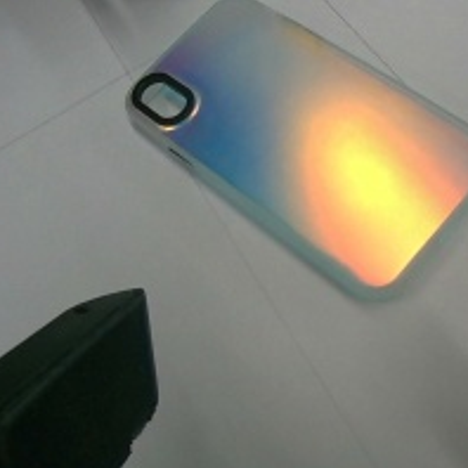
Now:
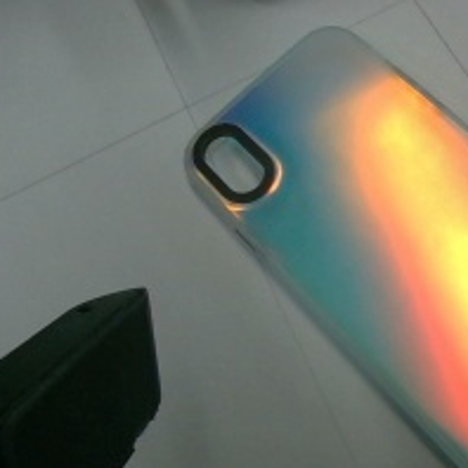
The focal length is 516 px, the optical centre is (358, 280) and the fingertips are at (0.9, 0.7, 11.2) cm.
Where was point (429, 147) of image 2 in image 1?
[312, 66]
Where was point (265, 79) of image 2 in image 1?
[185, 38]
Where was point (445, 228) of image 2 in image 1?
[325, 117]
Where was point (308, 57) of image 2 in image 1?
[218, 18]
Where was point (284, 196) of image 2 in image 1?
[203, 115]
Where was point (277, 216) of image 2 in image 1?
[198, 129]
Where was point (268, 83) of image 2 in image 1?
[187, 41]
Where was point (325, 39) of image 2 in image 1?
[229, 4]
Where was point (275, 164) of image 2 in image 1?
[194, 95]
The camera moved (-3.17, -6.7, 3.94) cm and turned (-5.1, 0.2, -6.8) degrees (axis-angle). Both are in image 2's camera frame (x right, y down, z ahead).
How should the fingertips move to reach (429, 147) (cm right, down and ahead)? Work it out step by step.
Same point in image 1: (312, 66)
Lens distortion: small
Corrected for the turn = (312, 66) rotated by (5.1, -0.2, 6.8) degrees = (338, 6)
Disparity in y = 6 - 147 = -141 px
Pixels from centre = 6 - 280 = -274 px
Depth = (focal length * move down - pixels from centre * move ahead) / disparity = (516 * (-6.7) - (-274) * 3.94) / (-141) = (-3457.2 - (-1079.56)) / (-141) = -2377.64 / (-141) = 16.9 cm
Right of the camera = (x - centre x) * depth / focal length = (429 - 358) * 16.9 / 516 = 2.3 cm
Down from the camera = (y - centre y) * depth / focal length = (147 - 280) * 16.9 / 516 = -4.4 cm
From the fingertips = (right, down, depth) - fingertips = (2.3, -4.4, 16.9) - (0.9, 0.7, 11.2) = (1.4, -5.1, 5.7) cm
Between the fingers? no
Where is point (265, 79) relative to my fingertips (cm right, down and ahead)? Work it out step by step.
Same point in image 1: (185, 38)
Lens distortion: small
Corrected for the turn = (185, 38) rotated by (5.1, -0.2, 6.8) degrees = (209, -41)
Disparity in y = -41 - 79 = -120 px
Pixels from centre = -41 - 280 = -321 px
Depth = (focal length * move down - pixels from centre * move ahead) / disparity = (516 * (-6.7) - (-321) * 3.94) / (-120) = (-3457.2 - (-1264.74)) / (-120) = -2192.46 / (-120) = 18.3 cm
Right of the camera = (x - centre x) * depth / focal length = (265 - 358) * 18.3 / 516 = -3.3 cm
Down from the camera = (y - centre y) * depth / focal length = (79 - 280) * 18.3 / 516 = -7.1 cm
From the fingertips = (right, down, depth) - fingertips = (-3.3, -7.1, 18.3) - (0.9, 0.7, 11.2) = (-4.2, -7.8, 7.1) cm
Between the fingers? no
